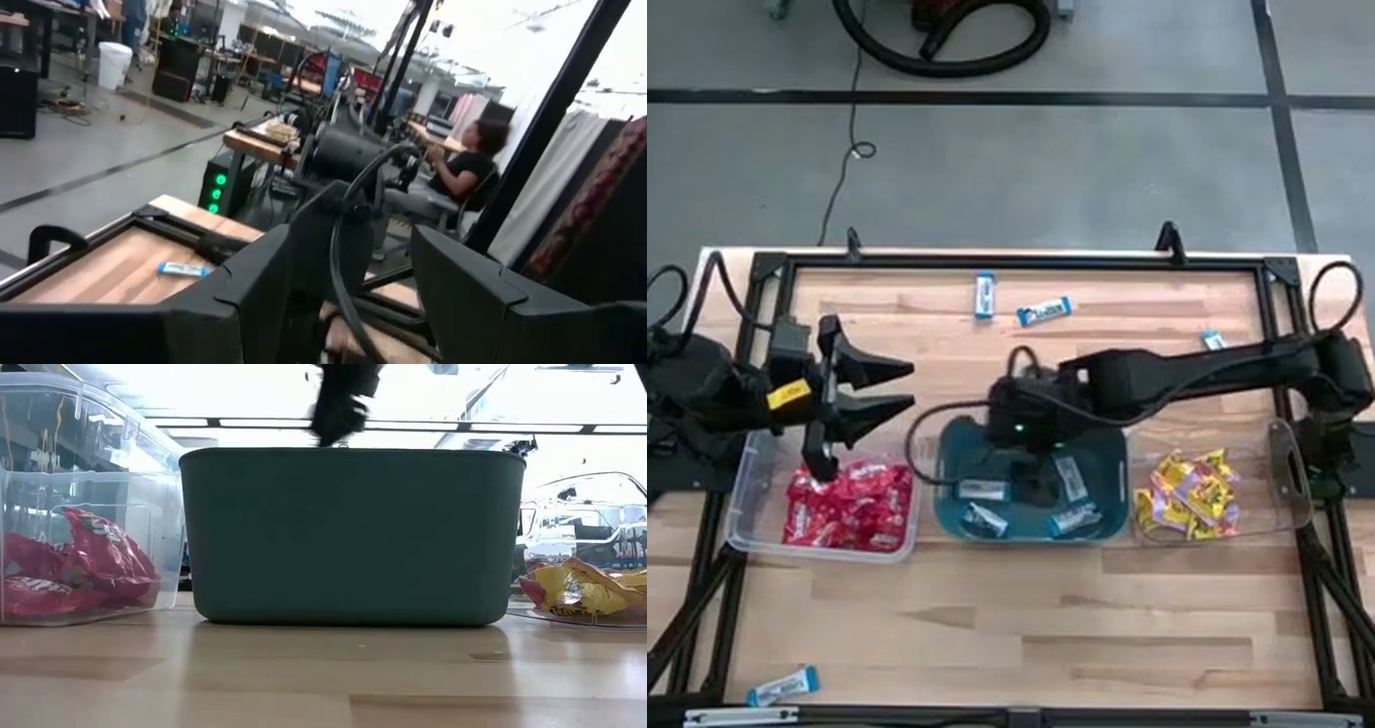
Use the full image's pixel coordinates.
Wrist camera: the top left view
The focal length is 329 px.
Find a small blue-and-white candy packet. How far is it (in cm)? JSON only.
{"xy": [182, 268], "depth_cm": 68.2}
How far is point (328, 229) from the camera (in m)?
0.219
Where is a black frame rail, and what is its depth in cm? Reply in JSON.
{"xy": [192, 237], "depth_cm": 77.9}
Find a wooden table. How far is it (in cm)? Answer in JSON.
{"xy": [111, 268], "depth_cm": 62.5}
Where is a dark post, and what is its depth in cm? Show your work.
Location: (551, 111)
Edge pixels: (534, 115), (556, 128)
Size in the image = sqrt((556 - 534)^2 + (128 - 115)^2) = 26 px
True size ≈ 4.5 cm
Depth = focal length * true size / size in the image = 329 * 4.5 / 26 = 56.9 cm
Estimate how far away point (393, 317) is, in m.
0.747
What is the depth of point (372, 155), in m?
0.303
